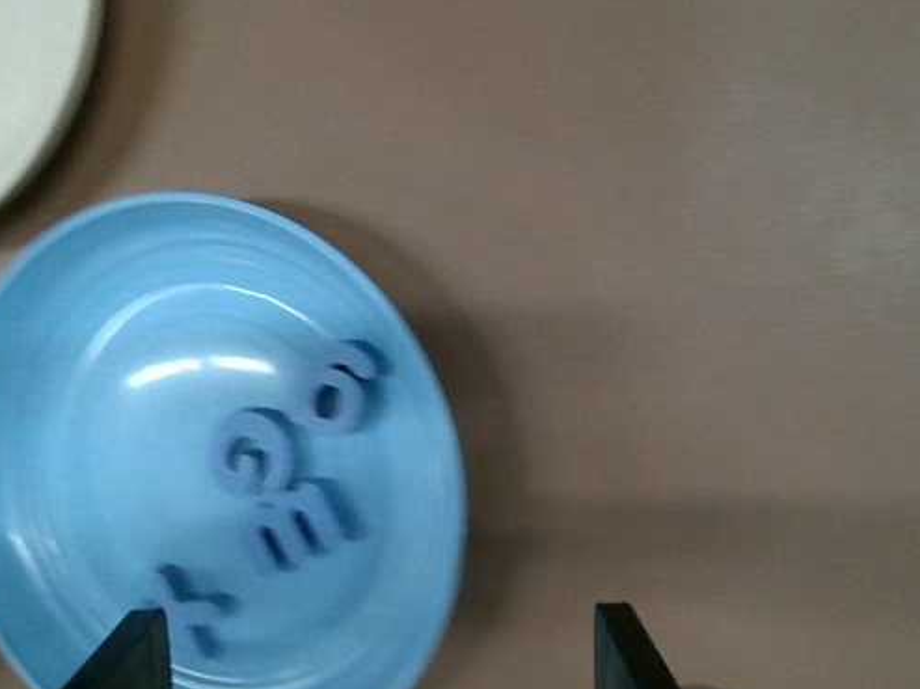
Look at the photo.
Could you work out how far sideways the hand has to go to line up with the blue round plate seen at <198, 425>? Estimate: 0.073 m to the left.
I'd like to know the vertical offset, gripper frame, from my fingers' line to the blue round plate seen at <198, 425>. The blue round plate seen at <198, 425> is 0.022 m up.
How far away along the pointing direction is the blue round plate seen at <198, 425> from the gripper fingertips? Looks like 0.101 m.
